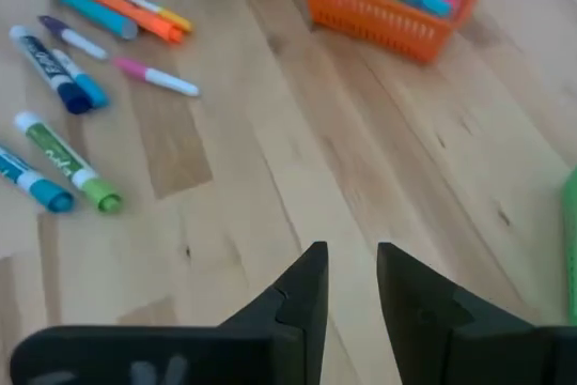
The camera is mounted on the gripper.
If you stood in front of the camera looking at it, would the pink-capped marker @ (131, 67) be on your left? Return JSON. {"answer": "no"}
If the camera pans left, does the lime marker @ (100, 193) leave the frame later or earlier than whatever is at the centre right now? Return JSON. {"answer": "later"}
Cropping slivers off the image's lower edge, which object is lost sooner, the pink-capped marker @ (131, 67) or the lime marker @ (100, 193)? Return JSON. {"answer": "the lime marker"}
Which of the pink-capped marker @ (131, 67) or the teal marker @ (53, 197) leaves more empty space between itself and the top of the image? Return JSON. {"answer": "the teal marker"}
Measuring x from the photo's centre, increasing to the left, is the lime marker @ (100, 193)'s horizontal error negative or positive? Return JSON. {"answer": "positive"}
In a left-right flipped copy of this image, is the teal marker @ (53, 197) to the left or right of the gripper? Return JSON. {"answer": "right"}
